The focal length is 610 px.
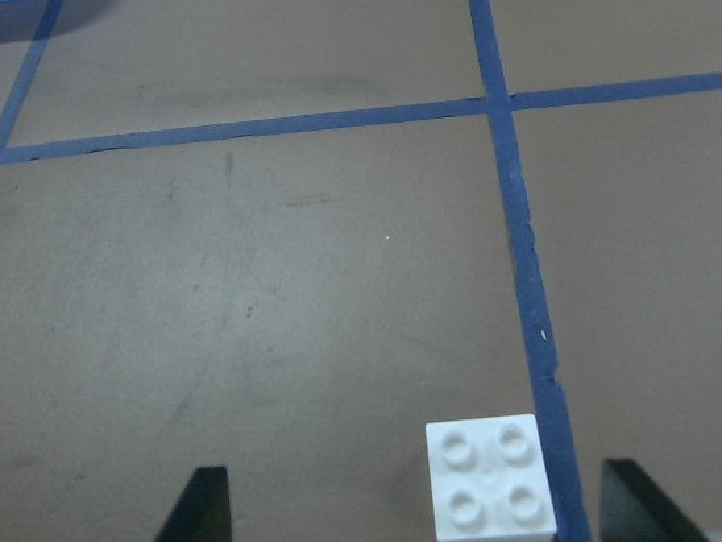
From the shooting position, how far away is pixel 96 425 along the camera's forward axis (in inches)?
8.54

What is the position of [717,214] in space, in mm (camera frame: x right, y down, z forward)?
(131, -21, 224)

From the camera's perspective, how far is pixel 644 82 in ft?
0.856

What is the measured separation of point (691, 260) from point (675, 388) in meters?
0.049

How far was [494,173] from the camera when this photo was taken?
248 millimetres

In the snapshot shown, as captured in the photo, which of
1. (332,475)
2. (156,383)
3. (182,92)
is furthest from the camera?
(182,92)

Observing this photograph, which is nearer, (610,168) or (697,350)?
(697,350)

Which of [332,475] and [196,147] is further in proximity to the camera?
[196,147]

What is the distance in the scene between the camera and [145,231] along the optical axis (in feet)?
0.848

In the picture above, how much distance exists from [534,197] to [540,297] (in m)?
0.044

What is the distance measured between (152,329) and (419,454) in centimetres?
11.1

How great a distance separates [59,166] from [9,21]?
131 millimetres

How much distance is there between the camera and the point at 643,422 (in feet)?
0.626

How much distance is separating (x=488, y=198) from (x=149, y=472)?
0.158 m

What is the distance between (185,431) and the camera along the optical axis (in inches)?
8.31

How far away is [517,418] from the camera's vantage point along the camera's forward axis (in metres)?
0.177

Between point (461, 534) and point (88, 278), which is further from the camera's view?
point (88, 278)

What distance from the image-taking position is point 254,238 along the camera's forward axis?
0.816 feet

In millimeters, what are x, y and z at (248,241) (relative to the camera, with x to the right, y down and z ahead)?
(-45, -12, 248)

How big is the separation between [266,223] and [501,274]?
0.317 ft

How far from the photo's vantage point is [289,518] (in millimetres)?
192

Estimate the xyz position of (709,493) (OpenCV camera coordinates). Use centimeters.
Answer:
(10.1, 6.5, 17.8)

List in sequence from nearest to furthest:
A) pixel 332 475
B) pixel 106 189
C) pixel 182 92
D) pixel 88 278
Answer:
pixel 332 475, pixel 88 278, pixel 106 189, pixel 182 92
